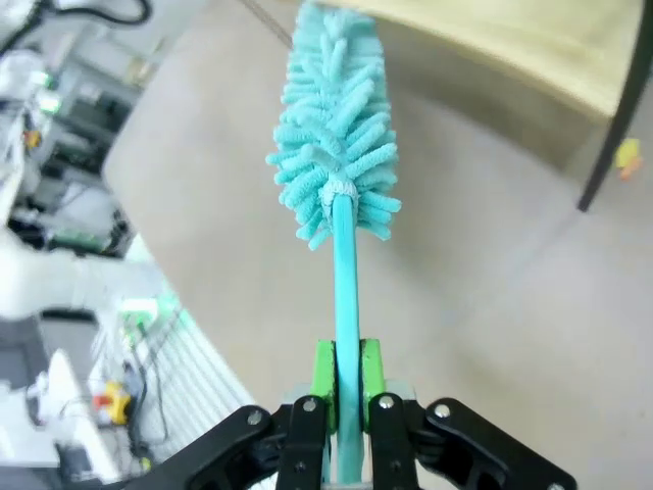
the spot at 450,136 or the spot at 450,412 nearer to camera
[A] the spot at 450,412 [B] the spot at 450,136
A

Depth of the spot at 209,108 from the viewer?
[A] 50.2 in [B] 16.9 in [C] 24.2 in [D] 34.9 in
C

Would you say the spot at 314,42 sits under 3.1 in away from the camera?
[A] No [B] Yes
A

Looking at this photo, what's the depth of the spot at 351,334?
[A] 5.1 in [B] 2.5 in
A

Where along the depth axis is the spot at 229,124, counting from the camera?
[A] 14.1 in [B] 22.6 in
B

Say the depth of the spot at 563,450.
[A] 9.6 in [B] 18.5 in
A

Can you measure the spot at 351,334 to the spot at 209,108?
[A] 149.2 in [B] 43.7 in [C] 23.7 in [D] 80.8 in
C

